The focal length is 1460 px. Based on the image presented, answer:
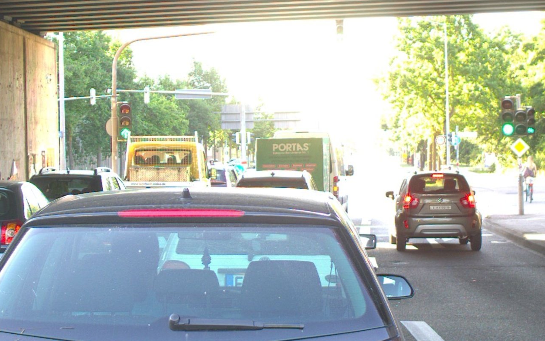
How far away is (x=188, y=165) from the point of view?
36.0 m

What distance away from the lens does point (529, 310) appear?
1668 cm

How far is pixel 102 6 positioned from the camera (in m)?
32.3

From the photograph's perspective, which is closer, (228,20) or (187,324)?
(187,324)

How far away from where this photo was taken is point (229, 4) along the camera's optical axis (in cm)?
3270

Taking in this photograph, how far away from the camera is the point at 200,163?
118 feet

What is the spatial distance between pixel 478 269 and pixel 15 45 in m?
13.1

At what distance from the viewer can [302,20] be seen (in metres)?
36.4

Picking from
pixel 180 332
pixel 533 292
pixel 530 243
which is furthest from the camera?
pixel 530 243

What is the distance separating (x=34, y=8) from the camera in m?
32.6

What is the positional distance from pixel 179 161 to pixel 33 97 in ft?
13.6

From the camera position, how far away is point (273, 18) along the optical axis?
118ft

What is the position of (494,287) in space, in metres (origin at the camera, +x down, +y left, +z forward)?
(1.58, -3.02, 20.04)

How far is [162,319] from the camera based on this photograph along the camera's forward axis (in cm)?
469

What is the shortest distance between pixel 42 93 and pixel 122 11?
3.10 m

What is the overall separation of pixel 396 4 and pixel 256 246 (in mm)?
28895

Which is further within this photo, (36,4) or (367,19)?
(367,19)

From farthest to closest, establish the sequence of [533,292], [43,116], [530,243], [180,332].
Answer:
1. [43,116]
2. [530,243]
3. [533,292]
4. [180,332]

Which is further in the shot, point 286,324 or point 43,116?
point 43,116

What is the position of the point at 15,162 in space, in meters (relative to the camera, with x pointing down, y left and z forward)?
(-0.17, 5.64, 31.82)

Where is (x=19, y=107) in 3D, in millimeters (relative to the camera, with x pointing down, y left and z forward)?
(-1388, 5634, 32393)

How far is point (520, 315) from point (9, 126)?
17.5 metres

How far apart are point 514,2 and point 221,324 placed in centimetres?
2981
